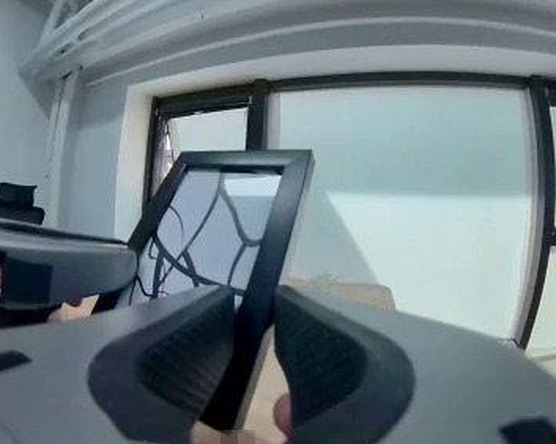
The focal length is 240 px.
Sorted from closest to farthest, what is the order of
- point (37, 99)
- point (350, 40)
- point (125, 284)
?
1. point (125, 284)
2. point (350, 40)
3. point (37, 99)

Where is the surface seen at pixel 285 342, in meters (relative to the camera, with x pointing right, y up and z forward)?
(0.004, -0.057, 0.111)

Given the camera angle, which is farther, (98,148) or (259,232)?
(98,148)

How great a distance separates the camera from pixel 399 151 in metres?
1.223

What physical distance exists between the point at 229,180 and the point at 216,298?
0.075 m

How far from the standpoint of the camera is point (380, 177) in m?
1.272

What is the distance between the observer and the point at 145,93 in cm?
144.4

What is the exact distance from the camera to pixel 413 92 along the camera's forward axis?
44.91 inches

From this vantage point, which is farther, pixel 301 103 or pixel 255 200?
pixel 301 103

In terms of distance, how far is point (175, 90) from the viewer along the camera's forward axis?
1.433 m

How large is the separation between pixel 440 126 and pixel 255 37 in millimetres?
1137

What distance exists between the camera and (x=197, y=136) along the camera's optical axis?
5.239ft

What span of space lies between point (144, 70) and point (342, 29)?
52.18 inches

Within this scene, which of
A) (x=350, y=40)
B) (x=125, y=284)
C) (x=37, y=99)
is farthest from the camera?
(x=37, y=99)

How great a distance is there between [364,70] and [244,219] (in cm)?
138.0

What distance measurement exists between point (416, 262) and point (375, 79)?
104.6 centimetres

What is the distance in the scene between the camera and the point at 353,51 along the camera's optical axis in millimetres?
914

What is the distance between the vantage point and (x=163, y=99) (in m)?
1.540

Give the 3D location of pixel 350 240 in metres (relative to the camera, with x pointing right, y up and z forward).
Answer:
(0.412, -0.109, 1.364)

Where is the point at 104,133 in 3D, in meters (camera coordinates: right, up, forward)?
(-1.303, 0.622, 1.412)

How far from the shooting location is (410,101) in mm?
1157

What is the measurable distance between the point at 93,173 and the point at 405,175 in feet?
6.984

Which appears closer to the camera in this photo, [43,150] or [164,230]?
[164,230]
